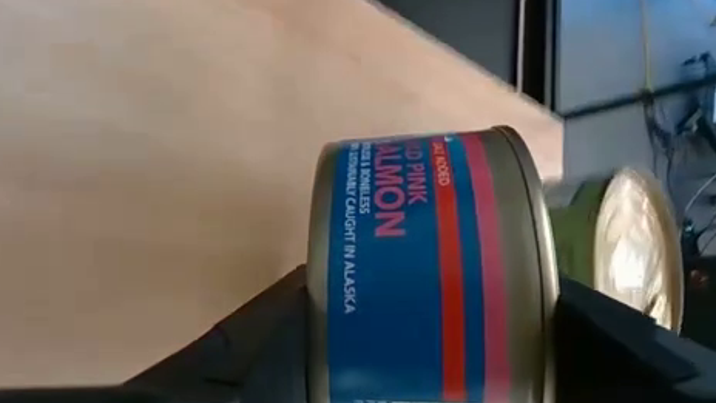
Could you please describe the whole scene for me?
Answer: A blue can of pink salmon with red and pink stripes is held sideways between dark gripper fingers. A pale wooden surface fills much of the left side, and a green object with a shiny, round, metallic-looking end sits on the right. Some dark cables are visible against a grey background at the upper right.
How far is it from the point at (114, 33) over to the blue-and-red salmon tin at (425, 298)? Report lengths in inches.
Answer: approximately 4.7 in
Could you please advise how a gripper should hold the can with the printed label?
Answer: Grip firmly around its sides.
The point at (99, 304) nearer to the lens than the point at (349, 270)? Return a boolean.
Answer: false
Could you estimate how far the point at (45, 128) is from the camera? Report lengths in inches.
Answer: approximately 5.2 in
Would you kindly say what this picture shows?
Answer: The picture shows a close view of a labelled salmon can in a dark gripper, with a light wooden surface and a green object with a shiny round end behind it.
